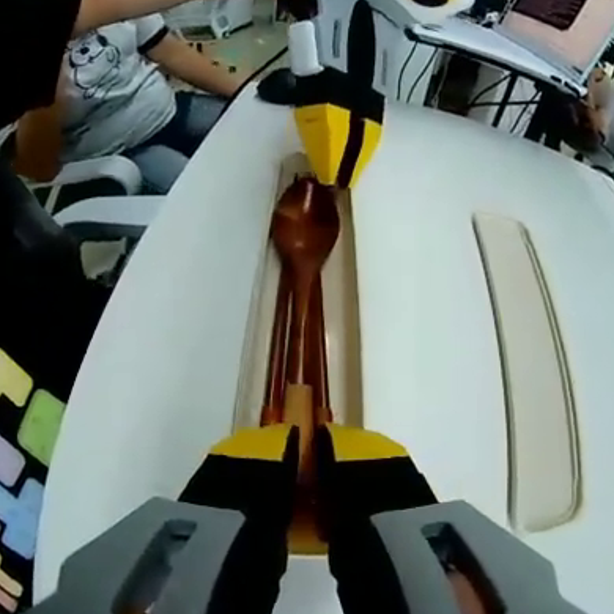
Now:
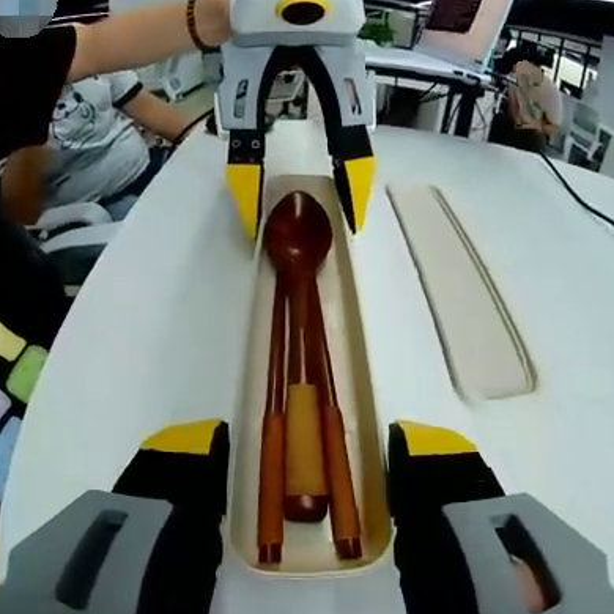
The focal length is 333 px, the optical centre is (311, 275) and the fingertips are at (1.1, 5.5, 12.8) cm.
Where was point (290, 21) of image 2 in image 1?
[417, 1]
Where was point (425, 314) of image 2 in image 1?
[498, 399]
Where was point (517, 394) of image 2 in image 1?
[558, 524]
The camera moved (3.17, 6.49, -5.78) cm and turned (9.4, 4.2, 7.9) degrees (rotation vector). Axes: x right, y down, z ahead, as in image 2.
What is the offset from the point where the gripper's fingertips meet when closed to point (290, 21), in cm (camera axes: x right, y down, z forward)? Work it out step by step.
Same point in image 1: (417, 1)
Lens distortion: too large to triangulate
Estimated depth ≈ 14.3 cm
Right of the camera ≈ -1.1 cm
Down from the camera ≈ -14.0 cm
From the fingertips = (right, down, depth) - fingertips = (-1.1, -14.0, 14.3) - (1.1, 5.5, 12.8) = (-2.2, -19.5, 1.5) cm
Between the fingers? no
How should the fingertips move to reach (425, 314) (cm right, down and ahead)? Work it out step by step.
Same point in image 1: (498, 399)
Lens distortion: too large to triangulate
Estimated depth ≈ 19.5 cm
Right of the camera ≈ 7.1 cm
Down from the camera ≈ 2.4 cm
From the fingertips = (right, down, depth) - fingertips = (7.1, 2.4, 19.5) - (1.1, 5.5, 12.8) = (6.0, -3.1, 6.7) cm
Between the fingers? no
